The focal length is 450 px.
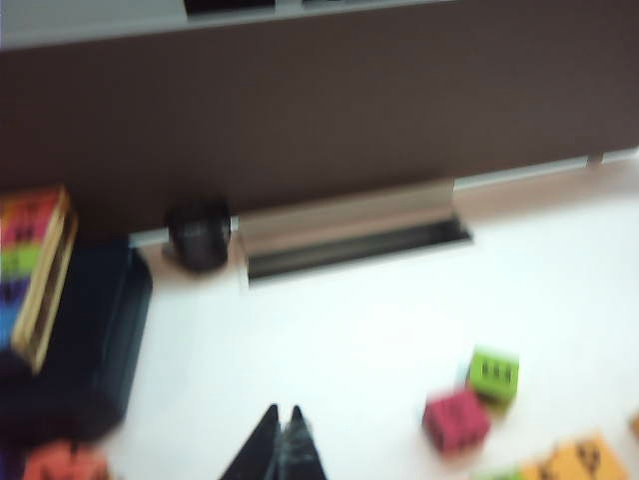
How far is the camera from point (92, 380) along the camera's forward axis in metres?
0.48

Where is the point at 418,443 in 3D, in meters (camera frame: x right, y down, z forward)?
(0.102, 0.226, 0.510)

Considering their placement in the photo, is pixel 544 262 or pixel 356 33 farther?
pixel 544 262

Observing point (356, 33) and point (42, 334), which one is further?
point (356, 33)

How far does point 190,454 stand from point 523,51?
2.276 feet

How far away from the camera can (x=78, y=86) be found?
1.788 ft

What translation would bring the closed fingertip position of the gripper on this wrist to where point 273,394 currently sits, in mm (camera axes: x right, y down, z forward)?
(-58, 150, 462)

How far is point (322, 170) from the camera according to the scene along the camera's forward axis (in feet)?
2.38

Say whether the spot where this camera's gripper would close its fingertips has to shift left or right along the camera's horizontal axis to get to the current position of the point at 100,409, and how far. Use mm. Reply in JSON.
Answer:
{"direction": "left", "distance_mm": 236}

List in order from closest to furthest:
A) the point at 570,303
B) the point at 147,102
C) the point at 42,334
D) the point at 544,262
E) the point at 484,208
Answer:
the point at 42,334 < the point at 147,102 < the point at 570,303 < the point at 544,262 < the point at 484,208

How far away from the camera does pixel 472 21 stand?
0.61m

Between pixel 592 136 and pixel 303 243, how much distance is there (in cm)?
56.0

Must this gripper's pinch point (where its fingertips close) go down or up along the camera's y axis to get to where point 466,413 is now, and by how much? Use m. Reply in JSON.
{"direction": "down", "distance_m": 0.144}

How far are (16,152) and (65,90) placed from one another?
116 mm

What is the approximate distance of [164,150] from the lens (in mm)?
633

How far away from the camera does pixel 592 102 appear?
0.77 metres

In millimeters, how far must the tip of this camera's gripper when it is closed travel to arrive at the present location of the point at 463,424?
434

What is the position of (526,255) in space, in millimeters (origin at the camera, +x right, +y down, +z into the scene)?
(312, 22, 714)

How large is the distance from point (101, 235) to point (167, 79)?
287mm

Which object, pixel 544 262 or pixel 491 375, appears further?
pixel 544 262

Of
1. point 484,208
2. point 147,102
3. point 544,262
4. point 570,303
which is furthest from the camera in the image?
point 484,208

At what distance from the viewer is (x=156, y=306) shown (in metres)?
0.66

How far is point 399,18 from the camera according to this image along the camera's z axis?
58.4 cm

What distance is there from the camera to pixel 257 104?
2.031ft

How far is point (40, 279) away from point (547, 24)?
0.74 metres

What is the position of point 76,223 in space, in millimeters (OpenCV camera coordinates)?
(-365, -26, 662)

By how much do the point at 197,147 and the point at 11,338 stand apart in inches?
12.75
